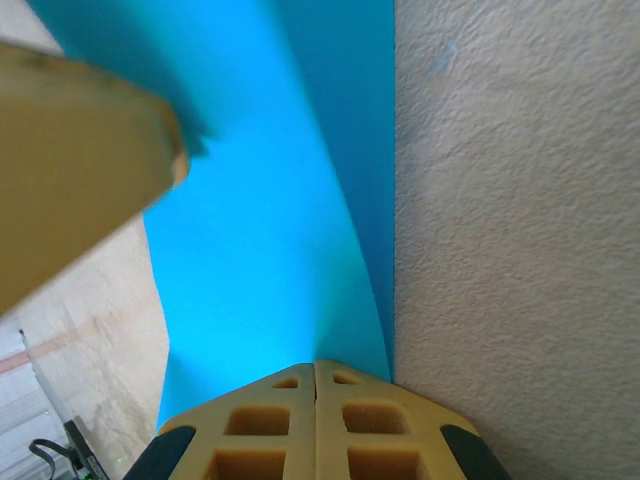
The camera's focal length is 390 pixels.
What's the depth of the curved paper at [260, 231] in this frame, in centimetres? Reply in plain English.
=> The estimated depth of the curved paper at [260, 231] from the camera is 8.8 centimetres.
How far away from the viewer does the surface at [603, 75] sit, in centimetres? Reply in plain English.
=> In camera coordinates, the surface at [603, 75] has a depth of 4.1 centimetres.
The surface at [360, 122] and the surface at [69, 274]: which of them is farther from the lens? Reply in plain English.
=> Ranking the surface at [360, 122] and the surface at [69, 274] by depth, the farther comes out as the surface at [69, 274].
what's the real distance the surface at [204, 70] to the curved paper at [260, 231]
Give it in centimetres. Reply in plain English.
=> The 3D distance between the surface at [204, 70] and the curved paper at [260, 231] comes to 3.5 centimetres.
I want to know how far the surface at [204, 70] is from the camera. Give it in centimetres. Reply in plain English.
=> Seen from the camera, the surface at [204, 70] lies at a depth of 8.1 centimetres.
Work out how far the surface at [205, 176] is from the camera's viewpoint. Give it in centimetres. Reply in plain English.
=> From the lens, the surface at [205, 176] is about 9.5 centimetres away.
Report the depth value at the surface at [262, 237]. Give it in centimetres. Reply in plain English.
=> In this image, the depth of the surface at [262, 237] is roughly 8.8 centimetres.
